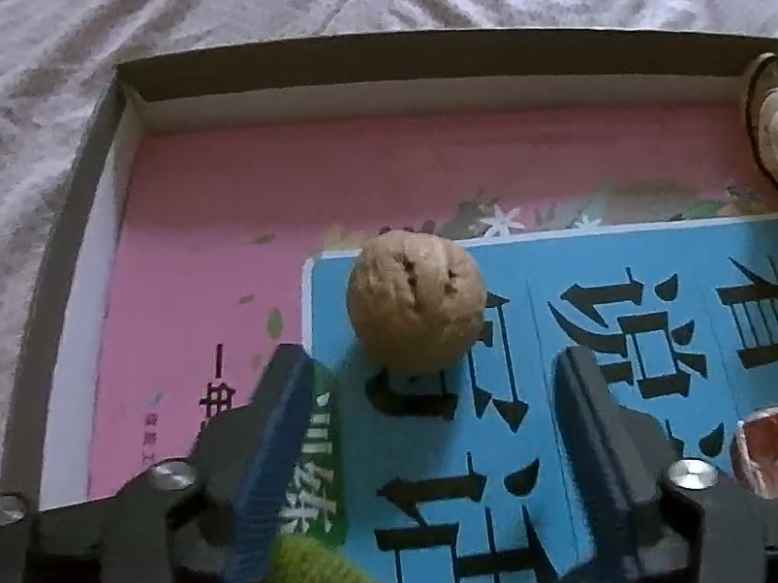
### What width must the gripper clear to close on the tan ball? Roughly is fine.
approx. 0.03 meters

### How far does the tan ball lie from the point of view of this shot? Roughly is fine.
approx. 0.13 meters

